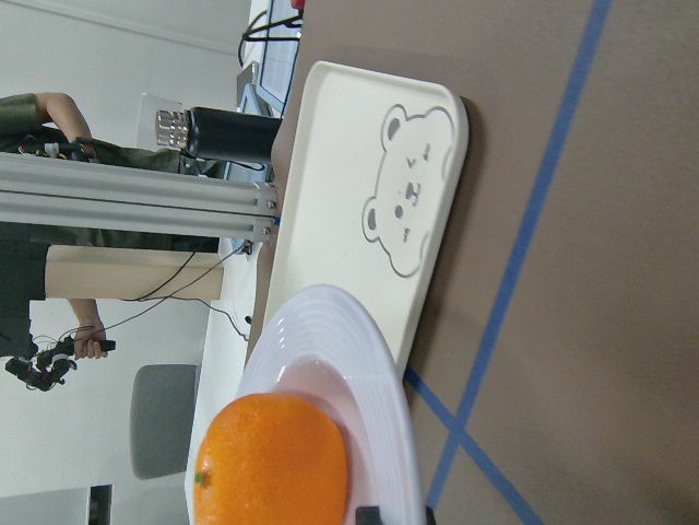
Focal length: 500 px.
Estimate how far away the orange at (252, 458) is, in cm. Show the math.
Actual span ≈ 5.7 cm
Edge pixels: (198, 458), (346, 458)
Span in pixels = 346 − 198 = 148 px
Depth = focal length × actual span ÷ span in pixels = 500 × 5.7 ÷ 148 = 19.3 cm
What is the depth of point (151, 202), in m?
0.54
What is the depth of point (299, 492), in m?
0.18
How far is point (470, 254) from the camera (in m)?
0.30
